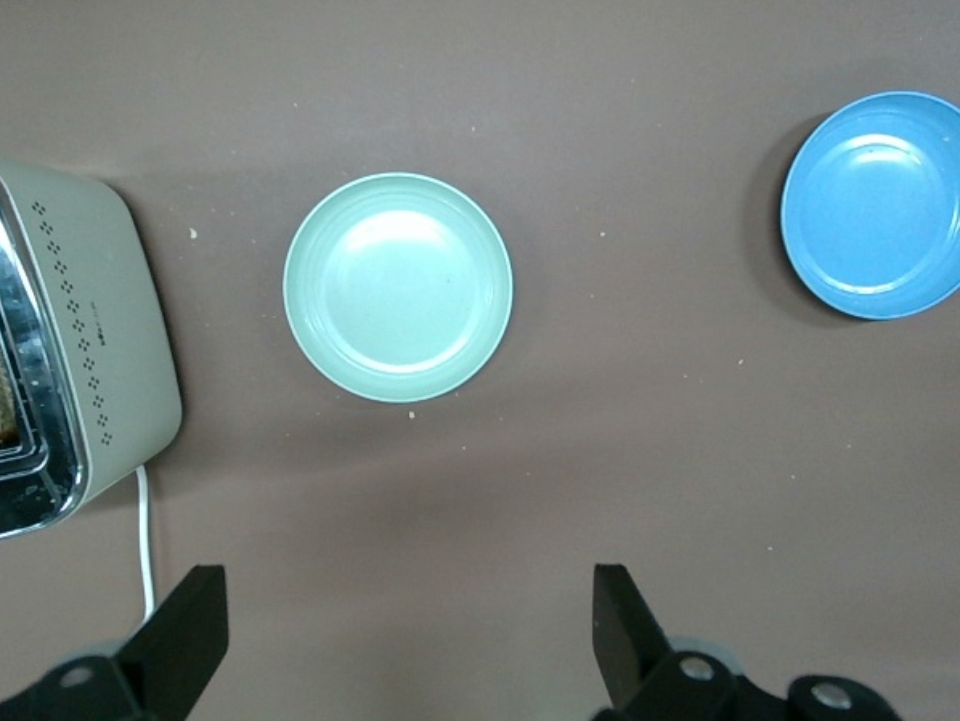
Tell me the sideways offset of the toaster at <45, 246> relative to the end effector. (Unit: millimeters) 252 millimeters left to line up with the toaster at <45, 246>.
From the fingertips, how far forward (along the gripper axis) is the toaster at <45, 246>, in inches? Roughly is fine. I'd say 10 inches.
